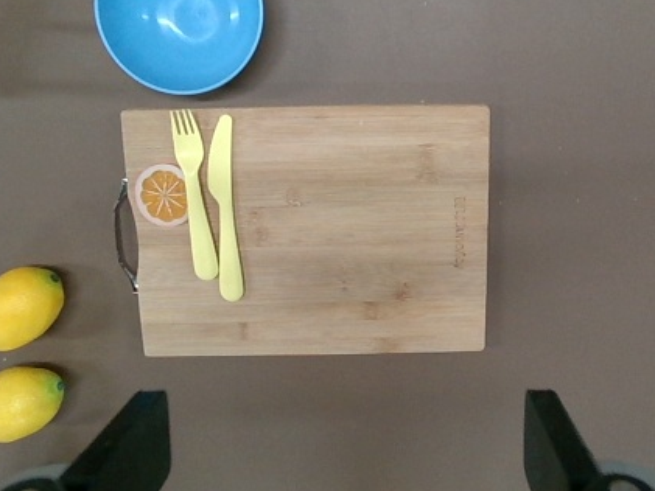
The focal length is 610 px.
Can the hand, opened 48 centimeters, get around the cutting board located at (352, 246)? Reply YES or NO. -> YES.
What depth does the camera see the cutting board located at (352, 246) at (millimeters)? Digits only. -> 561
